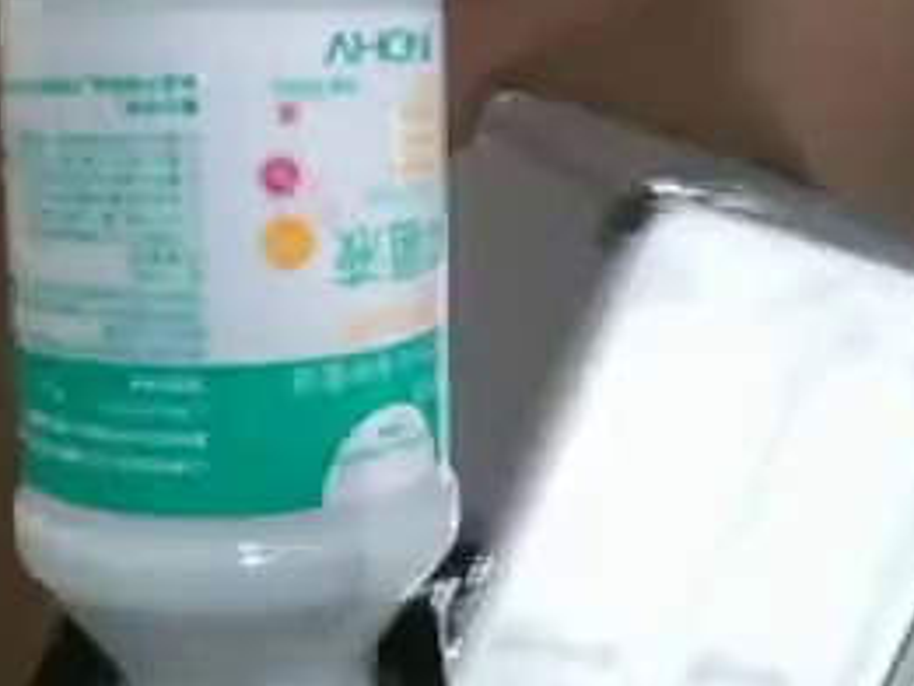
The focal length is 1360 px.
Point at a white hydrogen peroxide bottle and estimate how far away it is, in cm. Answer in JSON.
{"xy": [225, 82], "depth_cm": 11.9}
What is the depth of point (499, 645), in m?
0.35
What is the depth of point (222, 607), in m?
0.12
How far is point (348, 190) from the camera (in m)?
0.12
